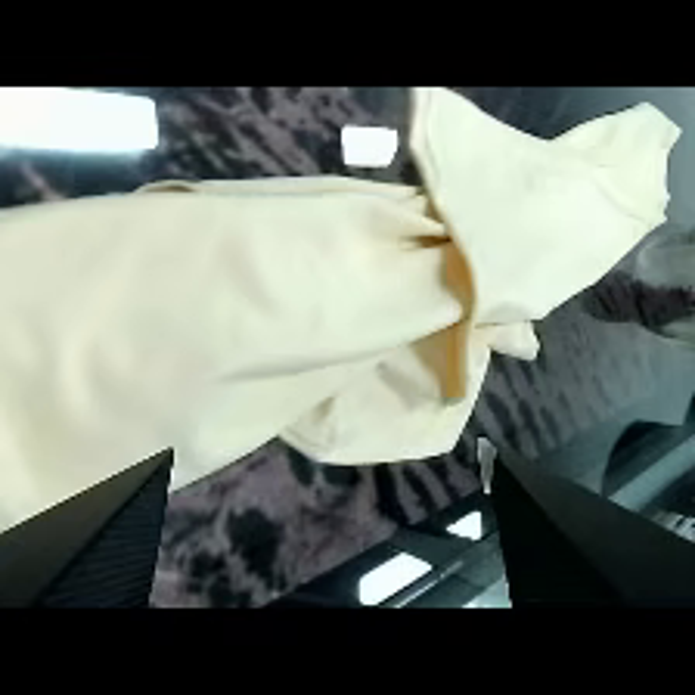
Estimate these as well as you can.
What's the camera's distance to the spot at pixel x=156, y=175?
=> around 32.8 cm
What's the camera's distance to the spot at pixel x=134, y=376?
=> around 32.2 cm
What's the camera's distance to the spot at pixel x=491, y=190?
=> around 50.9 cm
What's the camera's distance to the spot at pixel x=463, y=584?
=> around 54.6 cm
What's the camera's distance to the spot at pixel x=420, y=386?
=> around 47.2 cm
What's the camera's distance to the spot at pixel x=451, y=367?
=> around 48.7 cm
